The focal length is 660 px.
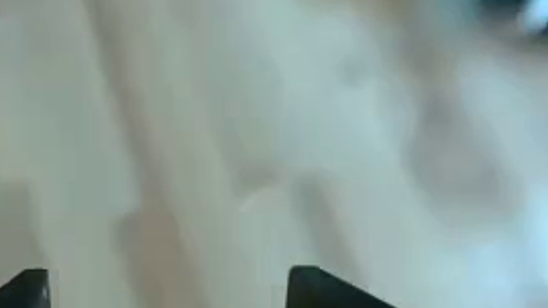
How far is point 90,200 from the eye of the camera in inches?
10.13

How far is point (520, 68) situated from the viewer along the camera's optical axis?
0.403 meters

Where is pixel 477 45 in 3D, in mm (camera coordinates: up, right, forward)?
(58, 106, 396)

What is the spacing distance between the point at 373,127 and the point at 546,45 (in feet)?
0.459

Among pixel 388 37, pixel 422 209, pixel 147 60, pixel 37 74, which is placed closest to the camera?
pixel 37 74

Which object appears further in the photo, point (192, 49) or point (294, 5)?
point (294, 5)

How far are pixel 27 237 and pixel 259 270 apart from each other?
0.096 meters

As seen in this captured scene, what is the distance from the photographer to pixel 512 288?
33.3 cm

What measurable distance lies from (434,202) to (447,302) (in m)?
0.048

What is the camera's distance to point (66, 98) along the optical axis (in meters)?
0.271

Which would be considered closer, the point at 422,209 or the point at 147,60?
the point at 147,60

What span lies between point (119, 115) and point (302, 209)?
0.090m

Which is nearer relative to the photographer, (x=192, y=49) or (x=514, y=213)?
(x=192, y=49)

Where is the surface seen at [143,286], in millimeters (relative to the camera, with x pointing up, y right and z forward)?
(-51, -51, 252)

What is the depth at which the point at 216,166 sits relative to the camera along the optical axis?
0.291 meters

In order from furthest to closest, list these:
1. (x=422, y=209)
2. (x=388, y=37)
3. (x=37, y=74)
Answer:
(x=388, y=37) → (x=422, y=209) → (x=37, y=74)

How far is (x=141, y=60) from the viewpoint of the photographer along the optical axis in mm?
297

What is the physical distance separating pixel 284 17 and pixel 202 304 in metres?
0.156

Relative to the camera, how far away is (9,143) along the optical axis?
0.823ft

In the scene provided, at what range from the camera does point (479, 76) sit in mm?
386

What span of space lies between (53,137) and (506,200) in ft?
0.730

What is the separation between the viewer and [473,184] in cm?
35.1

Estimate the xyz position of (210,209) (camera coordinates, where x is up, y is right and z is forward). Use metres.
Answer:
(-0.023, -0.027, 0.280)
